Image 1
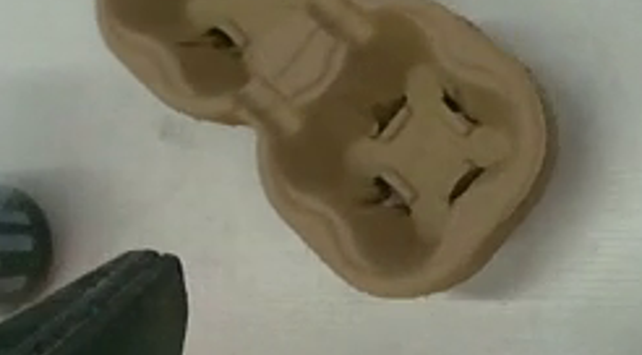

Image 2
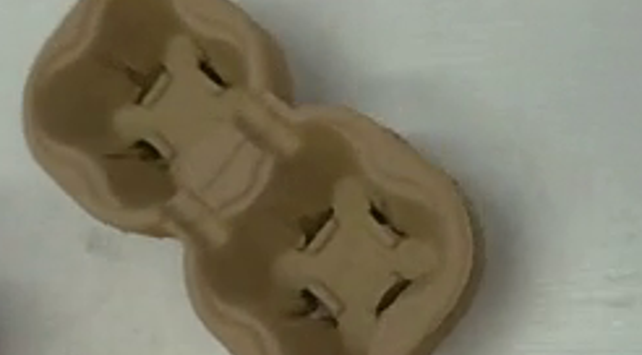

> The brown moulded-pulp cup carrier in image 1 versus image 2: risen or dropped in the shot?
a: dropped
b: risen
b
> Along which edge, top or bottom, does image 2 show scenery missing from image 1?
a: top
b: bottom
a
